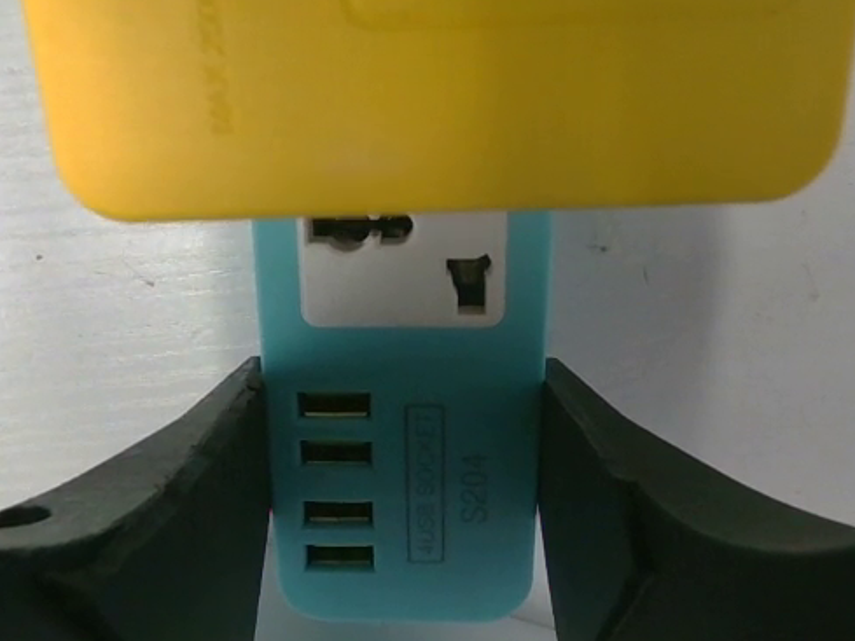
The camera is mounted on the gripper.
If a photographer sorted just the teal plastic power strip and the yellow cube socket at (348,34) into near and far layers, would the teal plastic power strip go in the background or the foreground?
the background

Trimming the picture strip by strip from its bottom, does the teal plastic power strip survive longer than the yellow cube socket?
no

If the items were listed from top to bottom as they appear in the image, would the teal plastic power strip come before the yellow cube socket?
no

Suppose a depth sensor read the yellow cube socket as exactly as far away as the teal plastic power strip, and the reading for the teal plastic power strip was accurate. Was the reading for the yellow cube socket too low or too high?
too high

